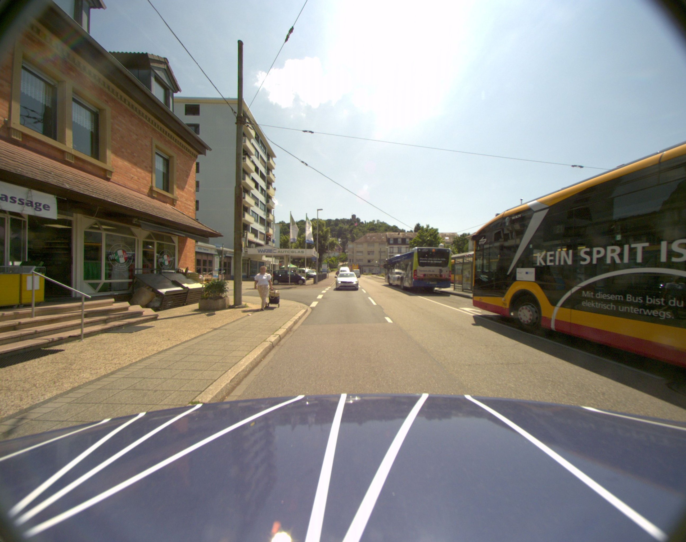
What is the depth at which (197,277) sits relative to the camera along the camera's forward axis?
10.7 metres

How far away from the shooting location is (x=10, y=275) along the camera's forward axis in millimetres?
4958

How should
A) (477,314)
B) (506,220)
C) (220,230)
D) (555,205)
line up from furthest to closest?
(220,230) > (477,314) > (506,220) > (555,205)

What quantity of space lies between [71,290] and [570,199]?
479 inches

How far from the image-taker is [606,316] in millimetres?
4060

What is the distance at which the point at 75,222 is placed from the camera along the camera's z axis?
6.74 meters

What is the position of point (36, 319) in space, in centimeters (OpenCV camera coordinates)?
(-618, 91, 483)

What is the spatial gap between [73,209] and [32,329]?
3.20 m

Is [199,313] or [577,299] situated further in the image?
[199,313]

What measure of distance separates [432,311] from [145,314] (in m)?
9.93

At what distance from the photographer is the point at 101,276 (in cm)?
794

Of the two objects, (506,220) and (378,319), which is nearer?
(506,220)

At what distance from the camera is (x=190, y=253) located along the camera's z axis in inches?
465

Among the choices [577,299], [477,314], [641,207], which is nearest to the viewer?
[641,207]

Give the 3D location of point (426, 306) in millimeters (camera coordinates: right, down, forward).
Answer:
(3741, 1487, 11017)

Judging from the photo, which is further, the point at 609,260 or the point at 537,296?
the point at 537,296

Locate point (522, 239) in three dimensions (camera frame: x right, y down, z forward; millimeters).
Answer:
(4714, -904, 6389)

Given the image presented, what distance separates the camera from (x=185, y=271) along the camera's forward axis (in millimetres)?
11241

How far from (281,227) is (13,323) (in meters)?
52.1

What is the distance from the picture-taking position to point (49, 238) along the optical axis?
9.29 m

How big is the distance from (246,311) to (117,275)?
4580 millimetres

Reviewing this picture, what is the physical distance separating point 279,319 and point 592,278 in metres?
9.24

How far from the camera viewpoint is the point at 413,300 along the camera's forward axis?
12.8m
